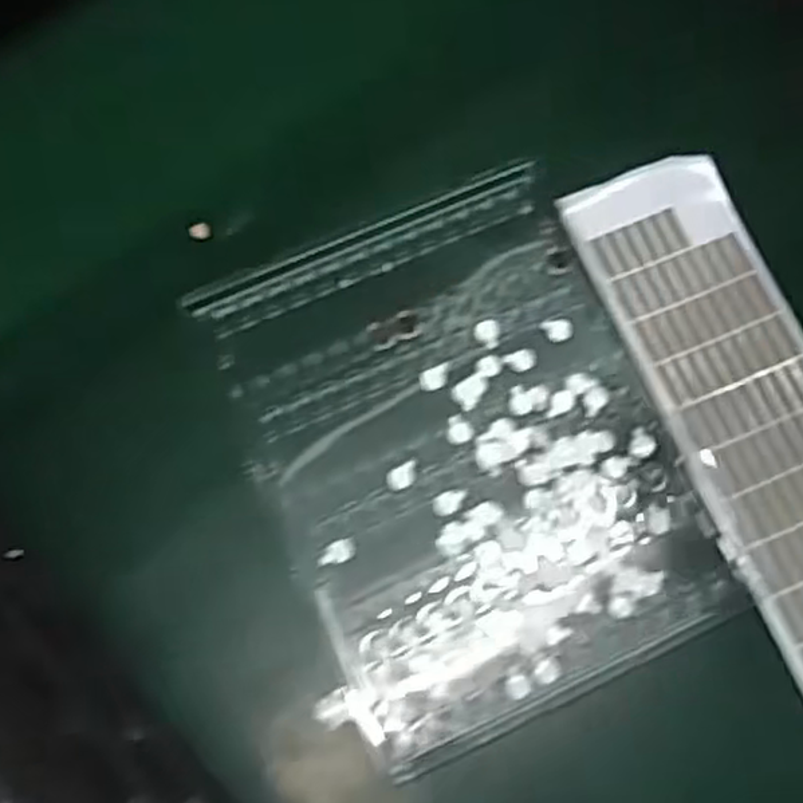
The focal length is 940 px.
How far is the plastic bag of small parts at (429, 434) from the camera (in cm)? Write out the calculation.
Opposite edges: (366, 225), (563, 699)
Real span ≈ 20.9 cm
Span in the image = sqrt((563 - 366)^2 + (699 - 225)^2) = 513 px
Distance from the camera = focal length * real span / span in the image = 940 * 20.9 / 513 = 38.3 cm
